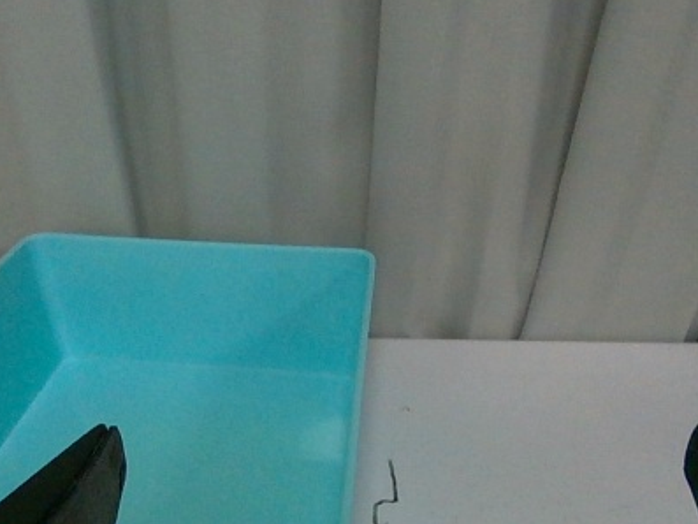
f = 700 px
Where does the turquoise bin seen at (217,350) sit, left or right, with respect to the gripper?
left
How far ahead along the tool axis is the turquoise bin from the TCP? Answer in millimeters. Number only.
338
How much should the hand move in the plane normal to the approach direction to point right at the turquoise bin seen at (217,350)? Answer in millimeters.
left 91 and down 227
